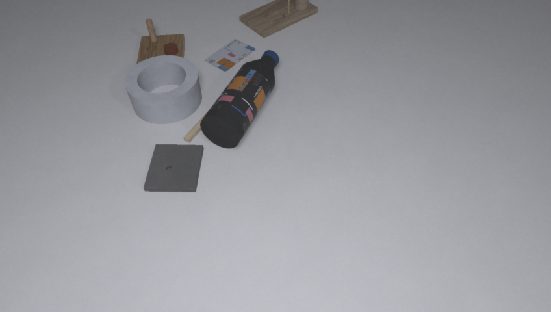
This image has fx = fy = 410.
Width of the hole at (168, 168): 0.9 centimetres
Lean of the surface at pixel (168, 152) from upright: 90 deg
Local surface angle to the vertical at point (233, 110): 65 deg
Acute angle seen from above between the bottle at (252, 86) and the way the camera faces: 23 deg
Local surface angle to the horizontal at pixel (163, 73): 90 deg
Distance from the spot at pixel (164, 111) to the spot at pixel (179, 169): 10.7 centimetres
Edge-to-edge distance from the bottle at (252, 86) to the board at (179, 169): 1.3 centimetres
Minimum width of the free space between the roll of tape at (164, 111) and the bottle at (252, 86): 4.3 centimetres
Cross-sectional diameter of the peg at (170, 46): 2.5 centimetres
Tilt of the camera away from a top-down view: 40 deg
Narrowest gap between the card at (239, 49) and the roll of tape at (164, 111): 5.6 centimetres
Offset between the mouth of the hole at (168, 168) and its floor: 0.5 centimetres
